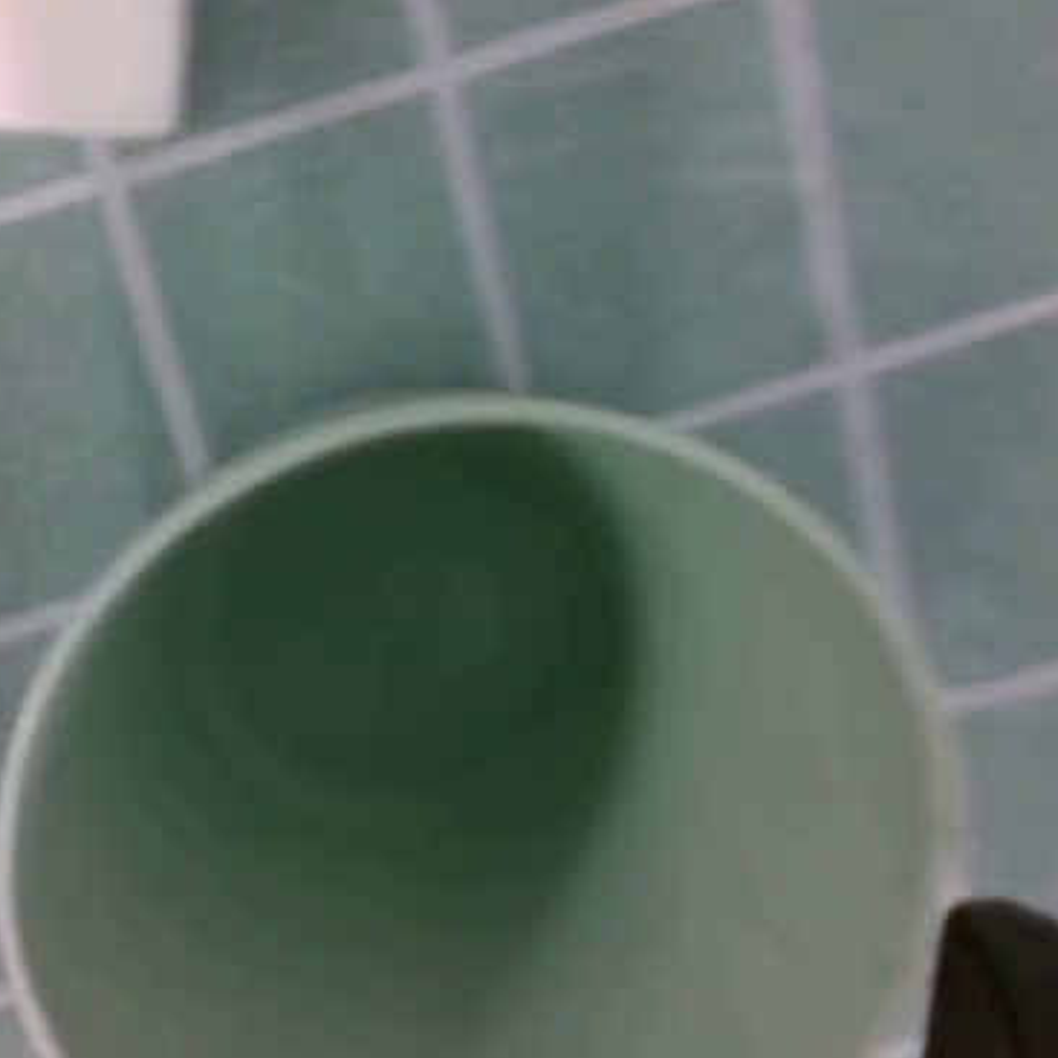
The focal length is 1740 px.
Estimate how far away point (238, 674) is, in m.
0.216
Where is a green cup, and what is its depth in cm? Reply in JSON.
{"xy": [475, 836], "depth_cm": 21.2}
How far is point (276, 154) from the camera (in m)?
0.198
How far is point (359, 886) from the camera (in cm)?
20.5
